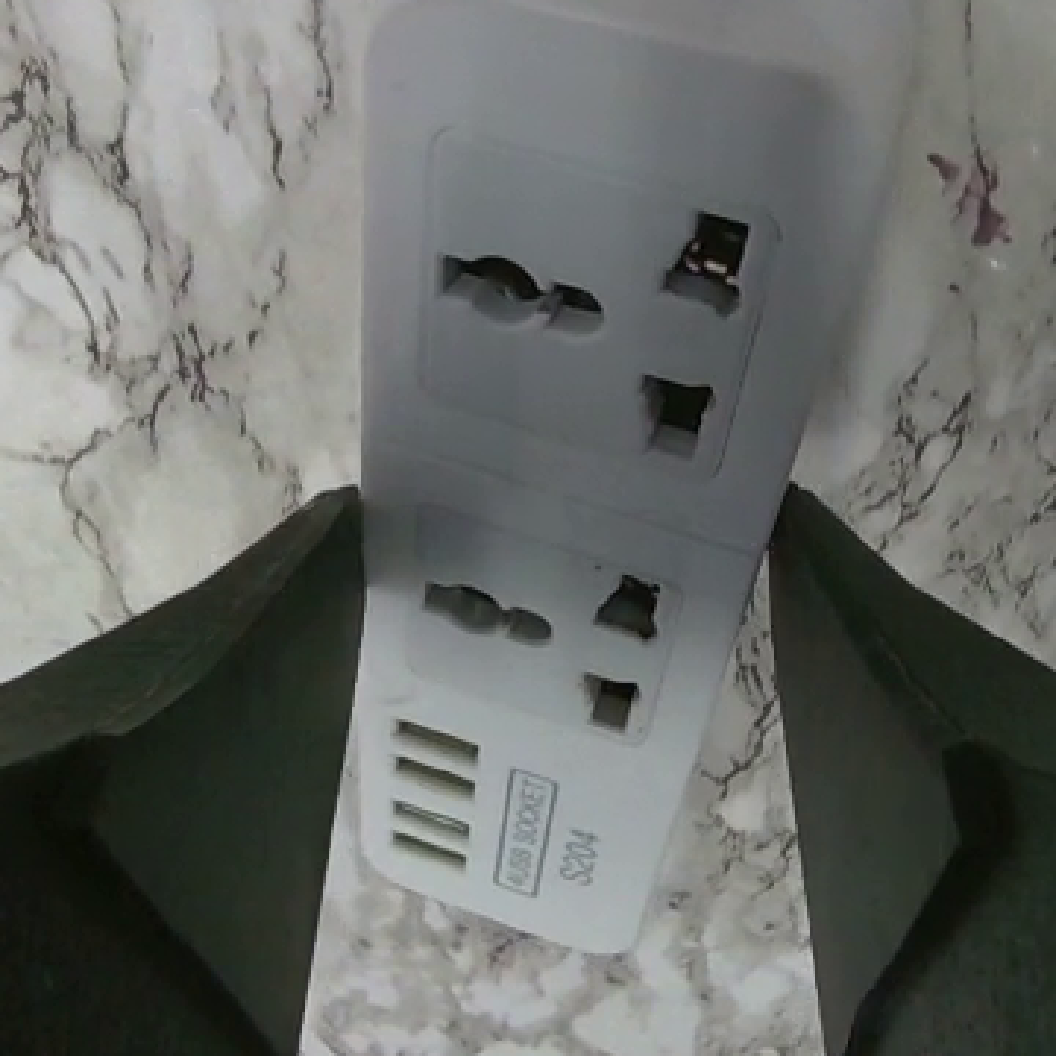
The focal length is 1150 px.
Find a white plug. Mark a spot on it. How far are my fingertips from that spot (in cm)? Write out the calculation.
Where the fingertips would meet: pixel (567, 515), depth ~ 14.9 cm
White plug: pixel (626, 165), depth ~ 10.2 cm
Forward = object depth - fingertip depth = 10.2 - 14.9 = -4.7 cm
Right of the fingertips ~ 0.7 cm
Down from the fingertips ~ -3.7 cm
Straight-line distance = sqrt(forward**2 + right**2 + down**2) = sqrt((-4.7)**2 + 0.7**2 + (-3.7)**2) = 6.0 cm
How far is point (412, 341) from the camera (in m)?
0.120
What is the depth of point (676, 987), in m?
0.272
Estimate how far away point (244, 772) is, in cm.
9.6
